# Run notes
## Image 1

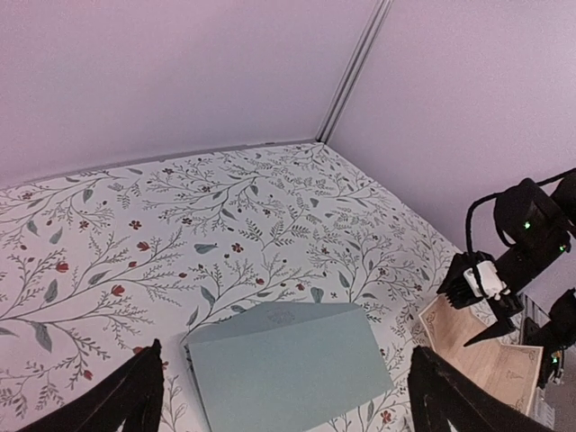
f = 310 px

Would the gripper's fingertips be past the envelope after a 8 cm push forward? No.
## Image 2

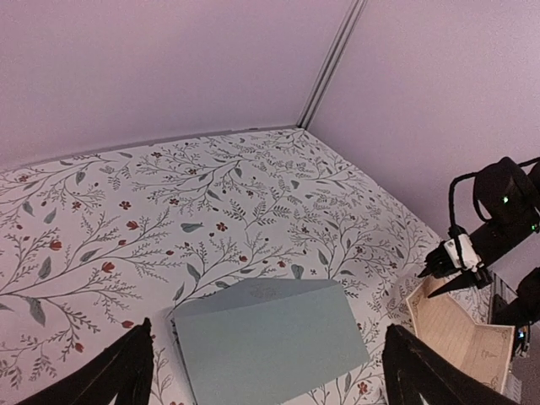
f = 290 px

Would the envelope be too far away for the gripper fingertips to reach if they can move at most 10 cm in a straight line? Yes.
